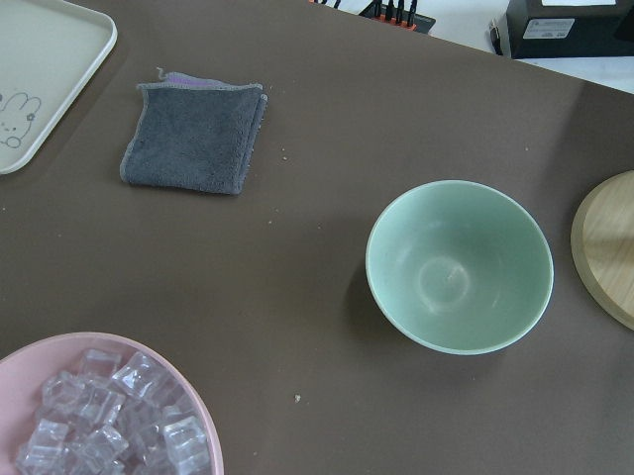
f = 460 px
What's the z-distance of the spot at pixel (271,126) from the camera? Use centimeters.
It's about 46.6 centimeters away.
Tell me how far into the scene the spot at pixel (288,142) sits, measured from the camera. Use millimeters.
About 458 millimeters.
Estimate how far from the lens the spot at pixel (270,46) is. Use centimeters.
Around 50.3 centimeters.
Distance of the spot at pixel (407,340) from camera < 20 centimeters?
Nope.
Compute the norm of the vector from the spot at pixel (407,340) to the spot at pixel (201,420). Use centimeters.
17.7 centimeters or so.
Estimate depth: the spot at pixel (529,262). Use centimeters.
Somewhere near 34.6 centimeters.
